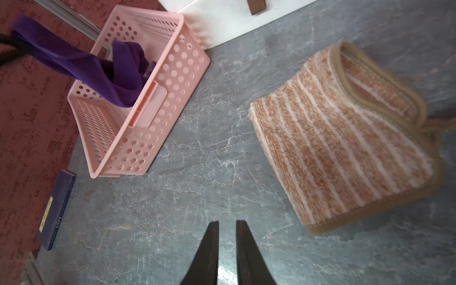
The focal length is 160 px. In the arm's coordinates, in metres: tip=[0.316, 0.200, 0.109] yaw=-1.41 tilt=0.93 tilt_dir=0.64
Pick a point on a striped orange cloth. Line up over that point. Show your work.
Striped orange cloth: at (340, 138)
Spot straight below the gripper: (226, 231)
Gap right in the picture ≈ 0.072 m
Gap up in the picture ≈ 0.067 m
Picture right, in the arm's axes = (cos(yaw), sin(yaw)) = (cos(-1.41), sin(-1.41)) = (0.160, -0.987)
Picture up, in the arm's axes = (-sin(yaw), cos(yaw)) = (0.987, 0.160)
Move = gap right × picture right + gap up × picture up = 0.072 × (0.160, -0.987) + 0.067 × (0.987, 0.160) = (0.078, -0.060) m
Target = tip + move = (0.316, 0.200) + (0.078, -0.060) = (0.394, 0.140) m
Length of the move = √(0.078² + (-0.060)²) = 0.098 m
Already lined up (within 0.02 m)? 0.098 ≥ 0.02, so no
